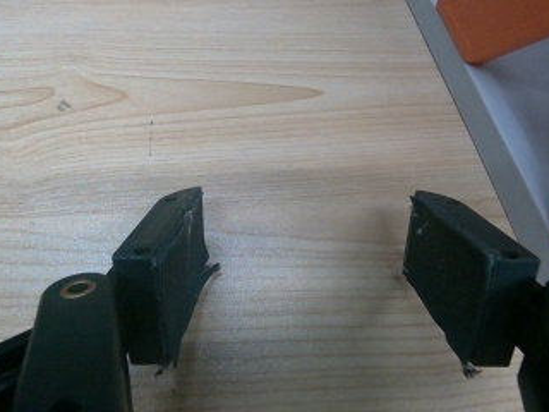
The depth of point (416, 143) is 136 mm.
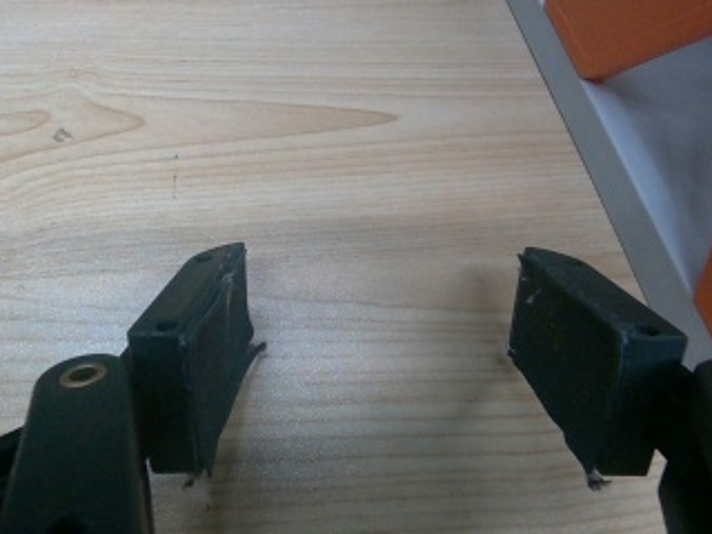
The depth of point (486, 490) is 97 mm.
